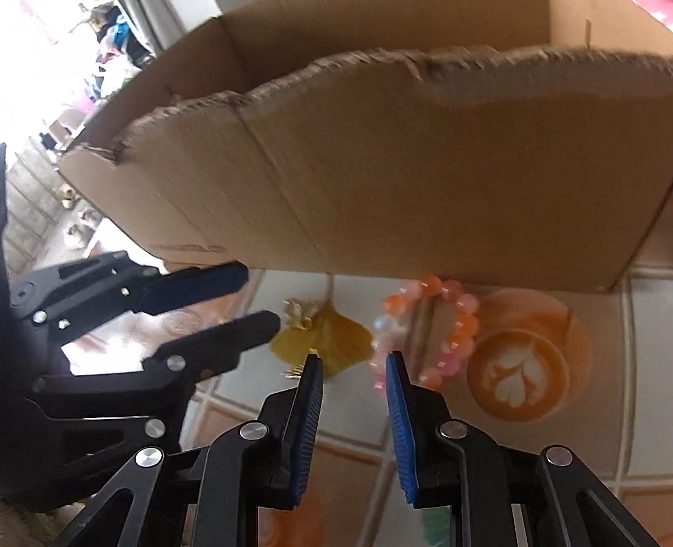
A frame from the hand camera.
Operator: Between the spot at column 209, row 480 and the spot at column 522, row 423, which is nearer the lens? Return JSON.
Robot: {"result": "spot at column 209, row 480"}
Operator: How far apart, point to point, are the spot at column 634, row 298 and the spot at column 522, row 423? Give it in cm. Return JSON.
Robot: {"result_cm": 9}
Operator: Does the spot at column 458, row 455 or the spot at column 634, row 298 sit farther from the camera? Return JSON.
Robot: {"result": "spot at column 634, row 298"}
Operator: Depth estimate for the spot at column 137, row 53, please. Give it in cm. Return JSON.
Robot: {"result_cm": 129}
Operator: How far do you reckon the spot at column 520, row 340 is from the spot at column 209, row 480? Give it in cm. Return JSON.
Robot: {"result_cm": 14}
Operator: From the spot at column 458, row 225, how far is the spot at column 458, row 455? Give it in cm. Return JSON.
Robot: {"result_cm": 9}
